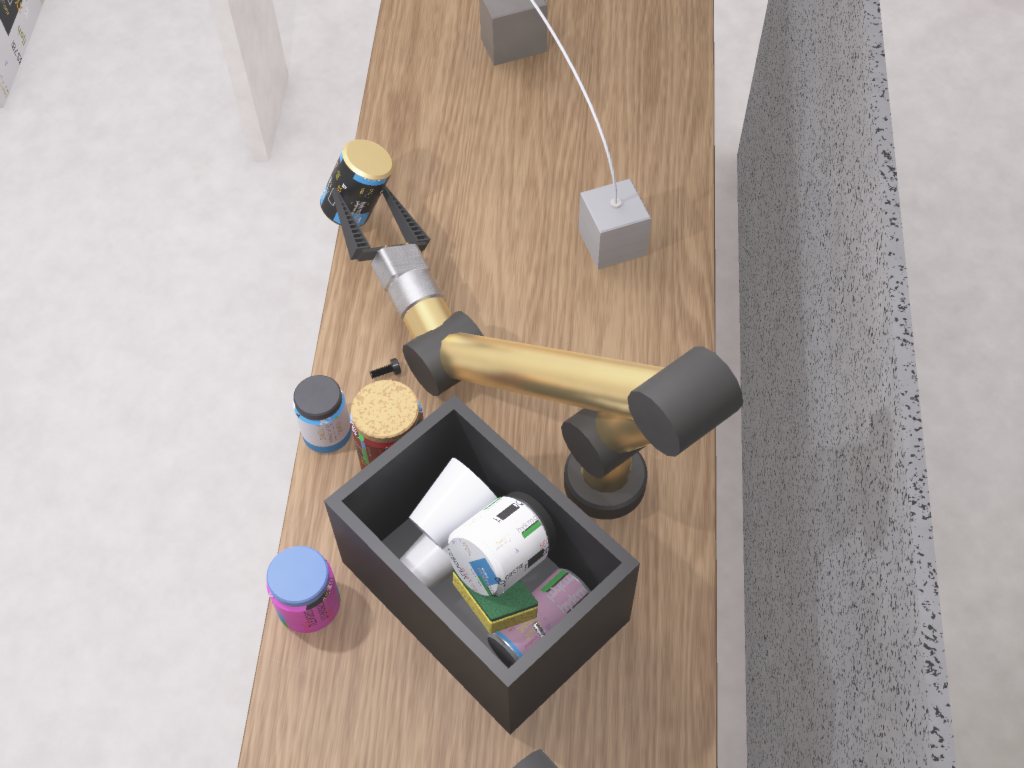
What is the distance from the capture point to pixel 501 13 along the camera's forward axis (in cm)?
196.6

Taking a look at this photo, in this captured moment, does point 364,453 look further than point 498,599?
Yes

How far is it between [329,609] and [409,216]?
22.77 inches

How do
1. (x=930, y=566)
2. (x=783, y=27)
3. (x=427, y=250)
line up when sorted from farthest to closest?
(x=783, y=27) → (x=427, y=250) → (x=930, y=566)

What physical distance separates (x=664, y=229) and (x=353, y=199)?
0.45 metres

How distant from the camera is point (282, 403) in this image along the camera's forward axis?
266.7 cm

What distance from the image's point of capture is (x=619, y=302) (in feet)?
5.93

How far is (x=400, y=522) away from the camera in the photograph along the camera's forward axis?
5.322ft

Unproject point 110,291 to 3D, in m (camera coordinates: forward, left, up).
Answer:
(2.821, 0.873, 0.201)

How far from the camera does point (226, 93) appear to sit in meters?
3.12

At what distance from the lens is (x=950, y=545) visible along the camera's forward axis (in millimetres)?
2484

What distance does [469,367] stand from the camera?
1606 mm

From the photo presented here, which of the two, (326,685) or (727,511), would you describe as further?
(727,511)

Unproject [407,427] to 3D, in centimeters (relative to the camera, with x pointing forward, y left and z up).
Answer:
(153.5, 12.4, -5.1)

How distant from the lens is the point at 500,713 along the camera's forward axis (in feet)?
4.78

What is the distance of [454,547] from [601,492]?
23.6 centimetres

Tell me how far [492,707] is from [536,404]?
1.399ft
